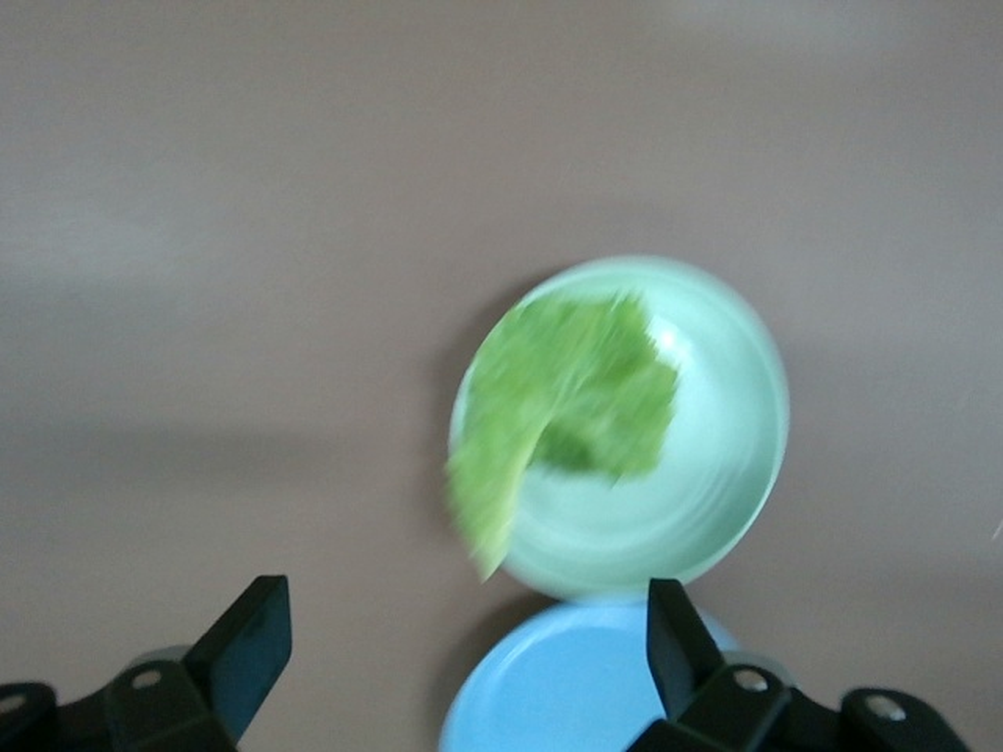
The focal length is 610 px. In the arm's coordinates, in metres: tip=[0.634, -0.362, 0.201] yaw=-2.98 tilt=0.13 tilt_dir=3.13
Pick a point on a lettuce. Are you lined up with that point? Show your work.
Lettuce: pixel (569, 384)
Spot straight below the gripper: (445, 451)
Offset right in the picture ~ 0.069 m
Offset up in the picture ~ 0.040 m
Picture right, in the arm's axes = (cos(yaw), sin(yaw)) = (cos(-2.98), sin(-2.98)) = (-0.987, -0.161)
Picture up, in the arm's axes = (-sin(yaw), cos(yaw)) = (0.161, -0.987)
Move = offset right * picture right + offset up * picture up = 0.069 * (-0.987, -0.161) + 0.040 * (0.161, -0.987) = (-0.062, -0.051) m
Goal = tip + move = (0.634, -0.362) + (-0.062, -0.051) = (0.572, -0.413) m
Length of the move = sqrt((-0.062)**2 + (-0.051)**2) = 0.080 m
Lined up (within 0.02 m)? 0.080 >= 0.02, so no
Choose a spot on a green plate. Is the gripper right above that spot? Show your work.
Green plate: pixel (590, 536)
Spot straight below the gripper: (445, 451)
Offset right in the picture ~ 0.087 m
Offset up in the picture ~ -0.057 m
Picture right, in the arm's axes = (cos(yaw), sin(yaw)) = (cos(-2.98), sin(-2.98)) = (-0.987, -0.161)
Picture up, in the arm's axes = (-sin(yaw), cos(yaw)) = (0.161, -0.987)
Move = offset right * picture right + offset up * picture up = 0.087 * (-0.987, -0.161) + (-0.057) * (0.161, -0.987) = (-0.095, 0.042) m
Goal = tip + move = (0.634, -0.362) + (-0.095, 0.042) = (0.539, -0.320) m
Length of the move = sqrt((-0.095)**2 + 0.042**2) = 0.104 m
Lined up (within 0.02 m)? 0.104 >= 0.02, so no
